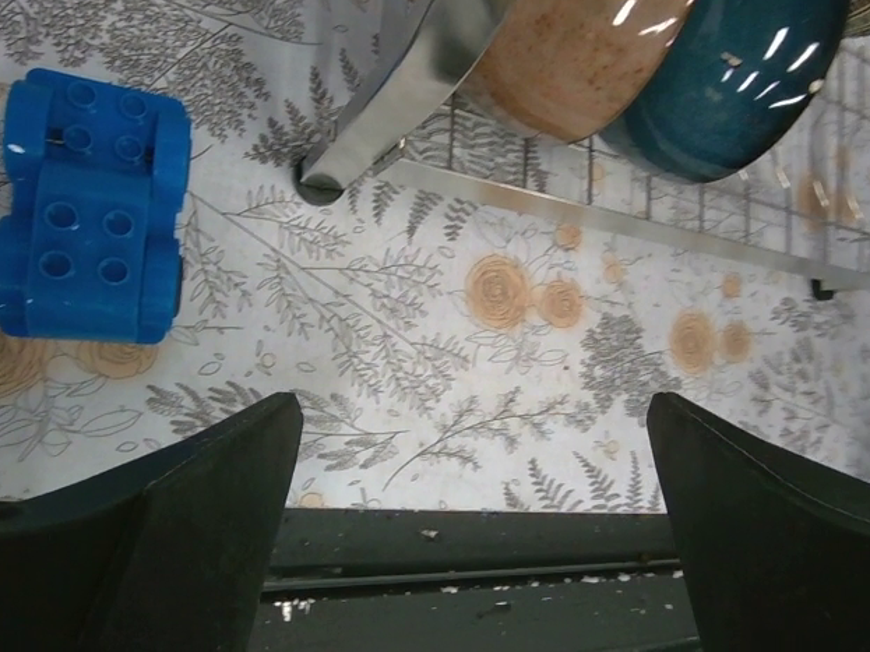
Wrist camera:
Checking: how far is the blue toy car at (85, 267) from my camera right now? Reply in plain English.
Measured from the camera, the blue toy car at (85, 267) is 19.7 centimetres away.

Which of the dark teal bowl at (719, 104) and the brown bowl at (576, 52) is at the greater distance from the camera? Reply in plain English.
Between the dark teal bowl at (719, 104) and the brown bowl at (576, 52), the object deeper in the scene is the dark teal bowl.

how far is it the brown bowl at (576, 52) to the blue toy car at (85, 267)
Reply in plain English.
The estimated distance from the blue toy car at (85, 267) to the brown bowl at (576, 52) is 17.4 centimetres.

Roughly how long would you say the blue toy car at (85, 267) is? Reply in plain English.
The physical length of the blue toy car at (85, 267) comes to roughly 9.4 centimetres.

